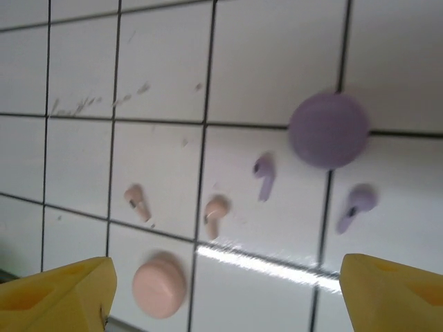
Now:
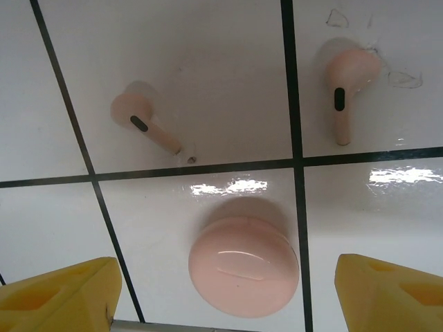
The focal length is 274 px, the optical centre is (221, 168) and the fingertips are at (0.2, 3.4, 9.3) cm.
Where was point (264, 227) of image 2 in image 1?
[171, 268]
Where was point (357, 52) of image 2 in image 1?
[219, 201]
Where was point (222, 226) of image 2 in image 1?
[153, 262]
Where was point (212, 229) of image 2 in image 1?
[147, 262]
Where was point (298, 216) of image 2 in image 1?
[191, 268]
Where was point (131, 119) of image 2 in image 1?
[130, 201]
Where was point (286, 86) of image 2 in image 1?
[195, 204]
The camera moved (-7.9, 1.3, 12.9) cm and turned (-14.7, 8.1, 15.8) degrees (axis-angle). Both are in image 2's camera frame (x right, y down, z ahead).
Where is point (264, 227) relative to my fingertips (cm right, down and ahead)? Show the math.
Same point in image 1: (171, 268)
Lens distortion: small
Without the rotation = (171, 268) rotated by (14.7, -8.1, -15.8) degrees = (154, 211)
Disparity in x = 154 − 264 = -110 px
Pixels from centre = 154 − 221 = -67 px
Depth = (focal length × move right − pixels from centre × move ahead) / disparity = (274 × (-7.9) − (-67) × 12.9) / (-110) = (-2164.6 − (-864.3)) / (-110) = -1300.3 / (-110) = 11.8 cm
Right of the camera = (x − centre x) × depth / focal length = (264 − 221) × 11.8 / 274 = 1.9 cm
Down from the camera = (y − centre y) × depth / focal length = (227 − 168) × 11.8 / 274 = 2.5 cm
Offset = (right, down, depth) − fingertips = (1.9, 2.5, 11.8) − (0.2, 3.4, 9.3) = (1.7, -0.9, 2.5) cm
If I closed now, would that point be between the fingertips? no
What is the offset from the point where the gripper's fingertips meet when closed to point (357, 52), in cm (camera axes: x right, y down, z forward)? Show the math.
Same point in image 1: (219, 201)
Lens distortion: small
Without the rotation = (219, 201) rotated by (14.7, -8.1, -15.8) degrees = (180, 136)
Disparity in x = 180 − 357 = -177 px
Pixels from centre = 180 − 221 = -41 px
Depth = (focal length × move right − pixels from centre × move ahead) / disparity = (274 × (-7.9) − (-41) × 12.9) / (-177) = (-2164.6 − (-528.9)) / (-177) = -1635.7 / (-177) = 9.2 cm
Right of the camera = (x − centre x) × depth / focal length = (357 − 221) × 9.2 / 274 = 4.6 cm
Down from the camera = (y − centre y) × depth / focal length = (52 − 168) × 9.2 / 274 = -3.9 cm
Offset = (right, down, depth) − fingertips = (4.6, -3.9, 9.2) − (0.2, 3.4, 9.3) = (4.4, -7.3, -0.1) cm
If I closed now, would that point be between the fingertips? no
